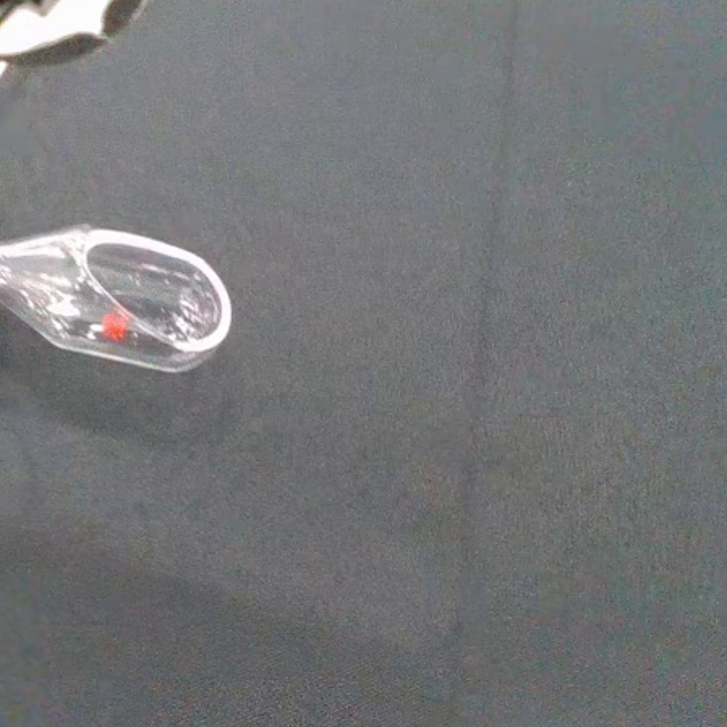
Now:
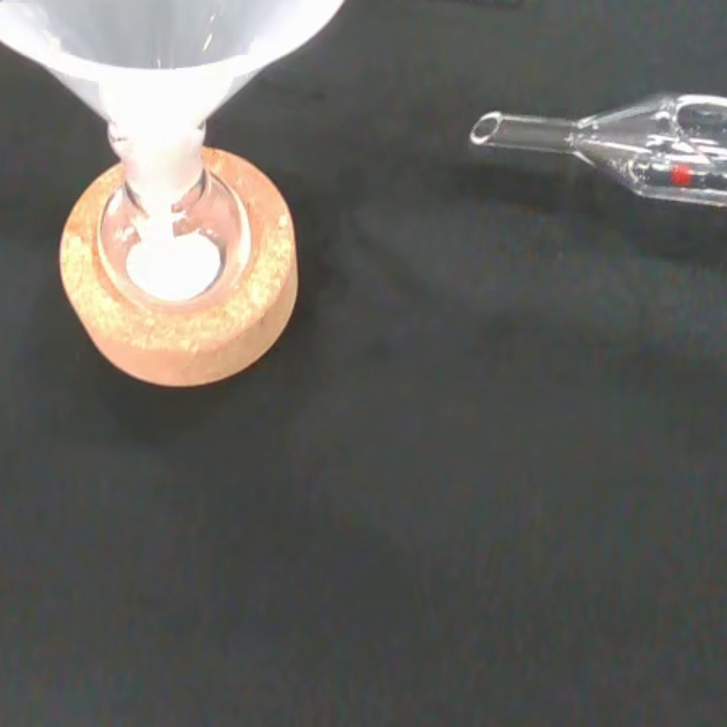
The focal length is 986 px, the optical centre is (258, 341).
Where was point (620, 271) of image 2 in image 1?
[17, 434]
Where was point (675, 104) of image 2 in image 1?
[86, 241]
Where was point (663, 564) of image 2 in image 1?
out of view
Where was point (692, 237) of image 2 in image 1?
[113, 400]
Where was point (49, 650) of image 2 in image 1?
out of view
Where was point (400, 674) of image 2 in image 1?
out of view
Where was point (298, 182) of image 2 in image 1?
out of view
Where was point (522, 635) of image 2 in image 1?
out of view
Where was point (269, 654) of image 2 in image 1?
out of view
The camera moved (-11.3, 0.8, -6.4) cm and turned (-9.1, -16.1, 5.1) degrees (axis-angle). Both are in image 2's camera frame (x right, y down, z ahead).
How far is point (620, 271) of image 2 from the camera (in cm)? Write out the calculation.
Match in image 1: (17, 434)
Lens distortion: small
Corrected for the turn = (17, 434) rotated by (9.1, 16.1, -5.1) degrees = (301, 284)
Disparity in x = 301 - 620 = -319 px
Pixels from centre = 301 - 258 = 43 px
Depth = (focal length · move right - pixels from centre · move ahead) / disparity = (986 · (-11.3) - 43 · (-6.4)) / (-319) = (-11141.8 - (-275.2)) / (-319) = -10866.6 / (-319) = 34.1 cm
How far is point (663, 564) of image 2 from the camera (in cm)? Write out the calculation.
Match in image 1: out of view, so can't triangulate
Depth by eye ≈ 30.5 cm
